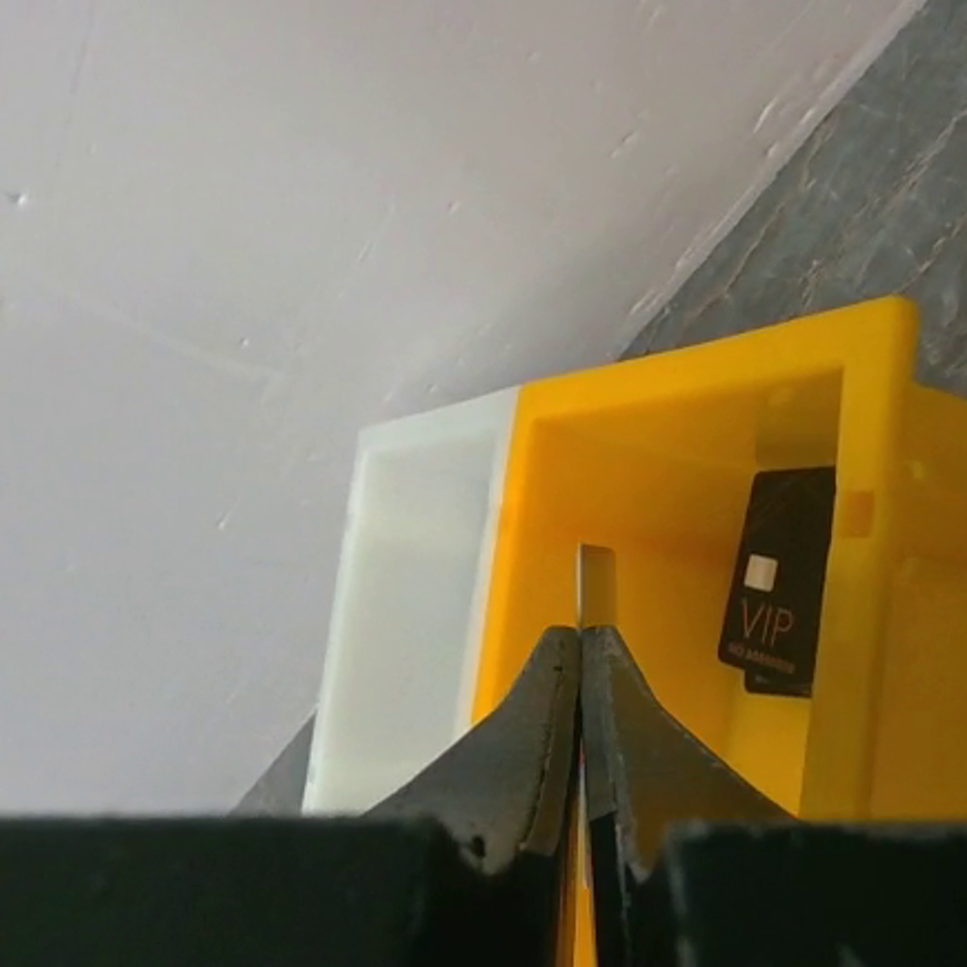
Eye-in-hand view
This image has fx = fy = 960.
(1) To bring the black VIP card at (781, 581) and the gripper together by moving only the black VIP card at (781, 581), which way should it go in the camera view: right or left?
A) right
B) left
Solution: B
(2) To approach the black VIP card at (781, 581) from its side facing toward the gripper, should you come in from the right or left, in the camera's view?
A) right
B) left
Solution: B
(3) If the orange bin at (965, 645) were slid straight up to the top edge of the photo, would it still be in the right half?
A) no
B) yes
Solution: B
